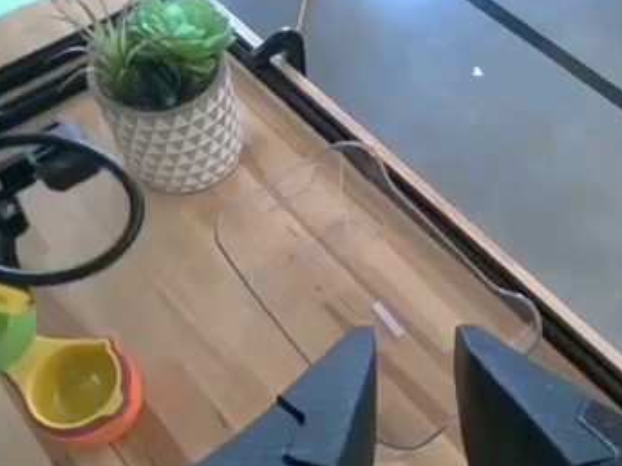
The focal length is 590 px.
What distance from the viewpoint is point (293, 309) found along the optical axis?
22.73 inches

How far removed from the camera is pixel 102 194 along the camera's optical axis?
0.655m

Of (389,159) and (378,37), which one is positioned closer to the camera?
(389,159)

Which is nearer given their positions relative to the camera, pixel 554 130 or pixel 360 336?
pixel 360 336

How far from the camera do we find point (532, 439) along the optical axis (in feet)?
0.217

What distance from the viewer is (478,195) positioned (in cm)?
167.4

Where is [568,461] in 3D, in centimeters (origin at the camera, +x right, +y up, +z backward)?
(2.7, -2.4, -5.8)

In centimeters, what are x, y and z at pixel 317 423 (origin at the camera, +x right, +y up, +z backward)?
(0.1, -2.2, -6.8)

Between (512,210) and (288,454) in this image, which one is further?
(512,210)

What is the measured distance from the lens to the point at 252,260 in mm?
608

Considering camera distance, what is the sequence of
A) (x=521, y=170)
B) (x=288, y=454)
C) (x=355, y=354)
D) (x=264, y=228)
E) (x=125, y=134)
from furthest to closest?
(x=521, y=170) > (x=264, y=228) > (x=125, y=134) > (x=355, y=354) > (x=288, y=454)

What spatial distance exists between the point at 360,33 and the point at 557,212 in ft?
3.077

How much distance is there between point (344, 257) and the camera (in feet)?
1.989

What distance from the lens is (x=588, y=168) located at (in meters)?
1.713

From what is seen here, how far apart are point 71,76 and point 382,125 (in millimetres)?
1227

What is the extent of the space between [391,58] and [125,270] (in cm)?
159.1

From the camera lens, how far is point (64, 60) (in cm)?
74.8

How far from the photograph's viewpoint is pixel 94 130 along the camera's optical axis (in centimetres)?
70.1

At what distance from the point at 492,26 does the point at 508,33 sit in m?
0.066

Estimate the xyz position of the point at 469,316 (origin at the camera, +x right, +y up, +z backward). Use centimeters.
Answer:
(15.8, -8.3, -56.8)

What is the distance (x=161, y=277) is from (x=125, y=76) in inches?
7.61

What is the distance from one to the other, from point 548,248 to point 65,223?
51.53 inches

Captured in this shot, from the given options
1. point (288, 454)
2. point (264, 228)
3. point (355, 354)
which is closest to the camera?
point (288, 454)
